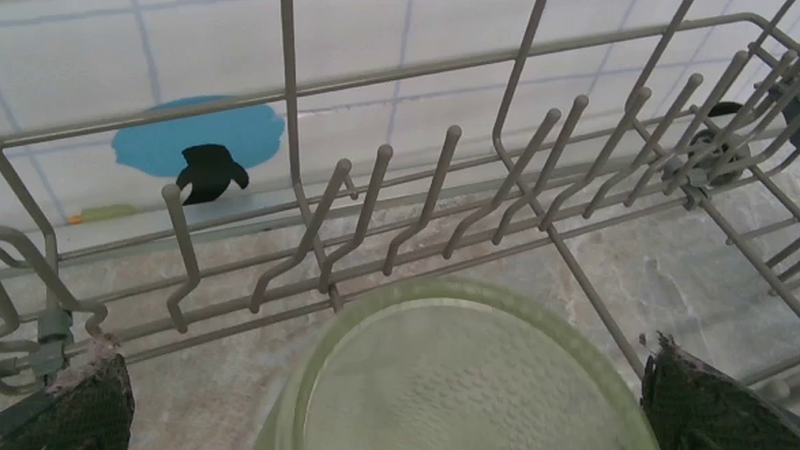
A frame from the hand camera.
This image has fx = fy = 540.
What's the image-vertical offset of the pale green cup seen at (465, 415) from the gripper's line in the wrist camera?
1.8 cm down
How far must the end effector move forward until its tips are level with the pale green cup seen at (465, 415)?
0.8 cm
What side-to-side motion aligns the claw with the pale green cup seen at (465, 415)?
1.6 cm right
